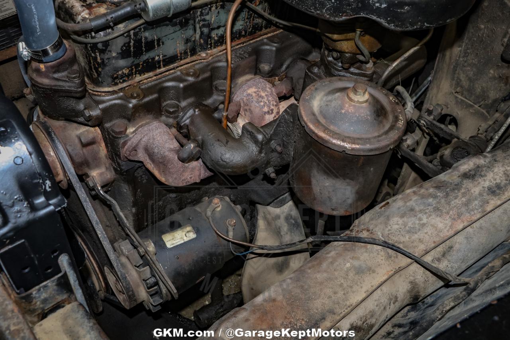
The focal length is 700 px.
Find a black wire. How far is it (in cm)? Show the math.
Location: (342, 239)
Opposite edges: (210, 223), (471, 280)
Size in pixels = sqrt((471 - 210)^2 + (280 - 223)^2) = 267 px
Real size ≈ 30.3 cm
Distance from the camera = focal length * real size / size in pixels = 700 * 30.3 / 267 = 79.4 cm
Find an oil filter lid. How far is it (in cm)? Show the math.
Location: (352, 115)
Opposite edges: (300, 102), (405, 129)
Size in pixels = sqrt((405 - 300)^2 + (129 - 102)^2) = 108 px
Real size ≈ 12.4 cm
Distance from the camera = focal length * real size / size in pixels = 700 * 12.4 / 108 = 80.4 cm
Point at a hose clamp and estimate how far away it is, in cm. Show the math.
Location: (43, 52)
Opposite edges: (19, 54), (66, 48)
Size in pixels = sqrt((66 - 19)^2 + (54 - 48)^2) = 47 px
Real size ≈ 5.4 cm
Distance from the camera = focal length * real size / size in pixels = 700 * 5.4 / 47 = 80.4 cm
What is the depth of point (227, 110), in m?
0.929
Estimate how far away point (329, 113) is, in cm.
80.4
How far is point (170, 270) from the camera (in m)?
0.877
